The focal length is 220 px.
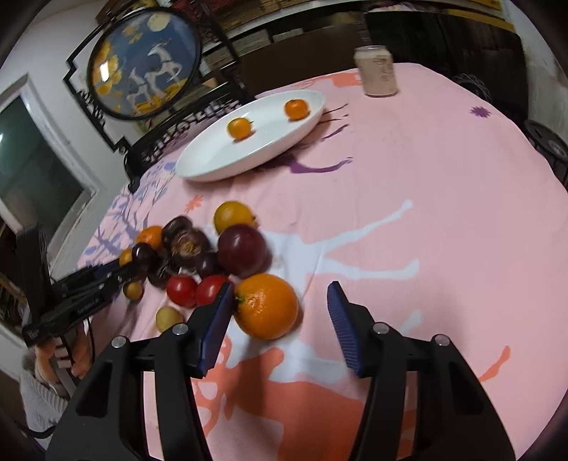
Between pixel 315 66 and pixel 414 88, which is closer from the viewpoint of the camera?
pixel 414 88

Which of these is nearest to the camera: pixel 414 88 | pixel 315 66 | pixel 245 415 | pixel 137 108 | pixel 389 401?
pixel 389 401

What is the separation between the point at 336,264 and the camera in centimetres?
14.7

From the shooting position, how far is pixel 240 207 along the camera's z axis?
0.19 m

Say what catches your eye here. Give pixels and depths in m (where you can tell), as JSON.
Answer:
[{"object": "white plate", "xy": [213, 167]}, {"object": "large orange", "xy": [266, 306], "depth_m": 0.111}]

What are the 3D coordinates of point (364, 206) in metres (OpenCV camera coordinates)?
(0.068, -0.020, 0.168)

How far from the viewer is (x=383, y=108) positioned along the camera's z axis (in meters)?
0.26

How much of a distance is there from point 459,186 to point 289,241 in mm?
157

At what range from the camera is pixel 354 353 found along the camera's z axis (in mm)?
66

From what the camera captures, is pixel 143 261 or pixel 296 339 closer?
pixel 296 339

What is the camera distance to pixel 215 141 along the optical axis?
1.249 ft

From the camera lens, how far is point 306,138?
0.27 metres

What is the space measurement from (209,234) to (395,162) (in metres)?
0.20

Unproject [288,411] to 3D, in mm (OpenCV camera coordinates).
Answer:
(4, 104, 94)

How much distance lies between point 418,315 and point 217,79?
1.37 m

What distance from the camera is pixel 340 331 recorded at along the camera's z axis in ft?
0.29

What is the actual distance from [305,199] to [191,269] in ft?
0.41

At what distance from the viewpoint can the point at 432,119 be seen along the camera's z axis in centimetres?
20.2
